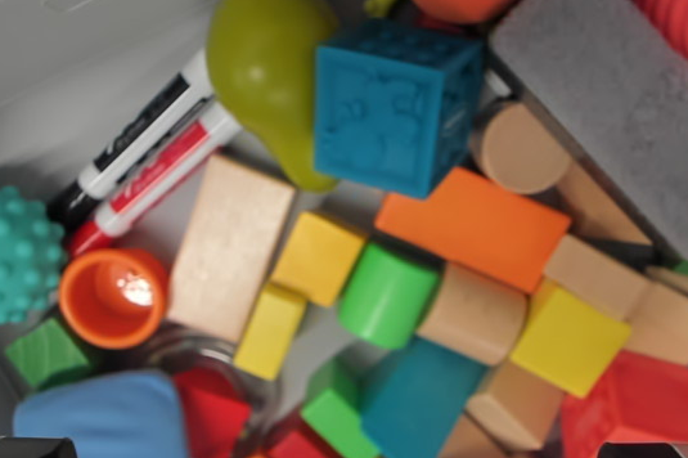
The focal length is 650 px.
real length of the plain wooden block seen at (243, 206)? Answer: 8.9 cm
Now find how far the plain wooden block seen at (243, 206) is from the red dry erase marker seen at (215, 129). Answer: 4.0 cm
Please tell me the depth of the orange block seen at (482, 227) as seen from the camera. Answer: 33.1 cm
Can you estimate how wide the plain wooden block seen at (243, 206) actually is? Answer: 4.5 cm
